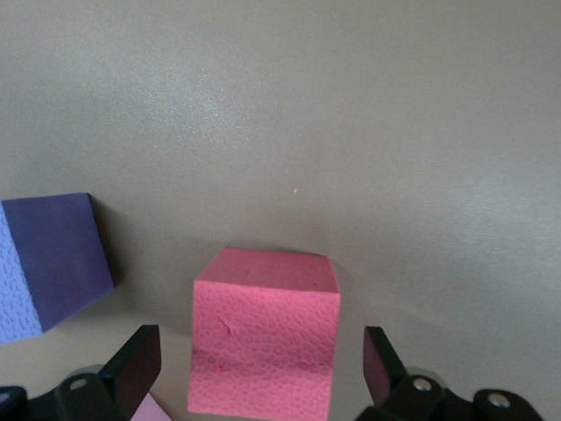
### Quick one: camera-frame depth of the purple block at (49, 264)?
Around 162 mm.

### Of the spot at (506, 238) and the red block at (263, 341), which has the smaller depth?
Going with the red block at (263, 341).

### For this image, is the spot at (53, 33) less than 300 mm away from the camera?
yes

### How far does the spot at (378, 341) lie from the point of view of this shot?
That's 133 mm.

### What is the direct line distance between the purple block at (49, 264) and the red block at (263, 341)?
Roughly 108 mm.

